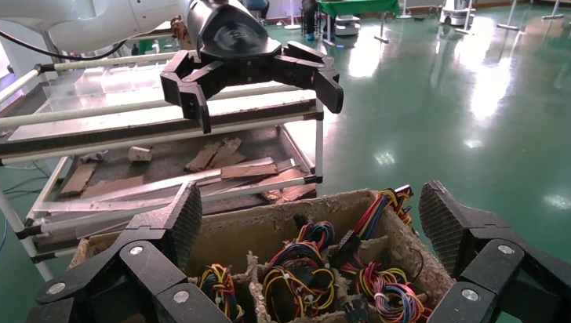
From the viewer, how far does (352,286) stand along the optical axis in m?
0.396

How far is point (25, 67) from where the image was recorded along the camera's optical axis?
154.2 cm

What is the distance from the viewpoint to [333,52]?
4.492m

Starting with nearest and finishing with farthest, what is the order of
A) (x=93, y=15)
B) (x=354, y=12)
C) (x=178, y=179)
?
(x=93, y=15)
(x=178, y=179)
(x=354, y=12)

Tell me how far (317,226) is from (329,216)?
0.199 feet

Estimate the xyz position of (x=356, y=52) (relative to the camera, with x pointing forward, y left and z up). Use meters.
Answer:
(4.404, -0.905, 1.384)

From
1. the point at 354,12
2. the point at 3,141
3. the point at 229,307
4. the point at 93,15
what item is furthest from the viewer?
the point at 354,12

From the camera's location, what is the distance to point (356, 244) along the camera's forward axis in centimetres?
41.3

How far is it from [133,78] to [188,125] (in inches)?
18.28

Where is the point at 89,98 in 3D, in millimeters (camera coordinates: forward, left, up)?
(1192, 681, 219)

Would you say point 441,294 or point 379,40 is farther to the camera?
point 379,40

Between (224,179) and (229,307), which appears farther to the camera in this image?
(224,179)

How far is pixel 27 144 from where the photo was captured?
933 millimetres

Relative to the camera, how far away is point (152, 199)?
1212mm

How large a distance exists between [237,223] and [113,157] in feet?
4.477

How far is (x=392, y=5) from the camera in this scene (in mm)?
4729

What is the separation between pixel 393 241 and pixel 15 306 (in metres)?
1.468

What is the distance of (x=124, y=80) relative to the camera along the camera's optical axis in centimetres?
132.0

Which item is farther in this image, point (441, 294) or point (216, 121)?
point (216, 121)

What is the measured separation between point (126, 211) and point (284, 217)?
33.37 inches

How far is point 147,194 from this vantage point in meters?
1.259

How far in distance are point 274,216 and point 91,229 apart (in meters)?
0.907

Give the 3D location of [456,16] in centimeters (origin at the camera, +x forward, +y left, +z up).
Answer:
(590.6, -294.2, 249.6)
